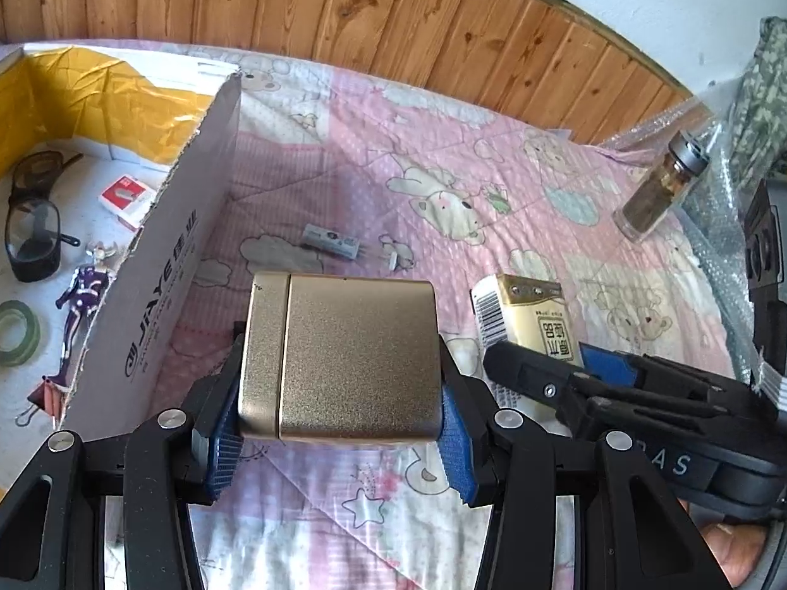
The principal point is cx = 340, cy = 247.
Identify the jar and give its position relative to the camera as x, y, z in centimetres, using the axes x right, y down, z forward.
(47.5, -7.6, 42.8)
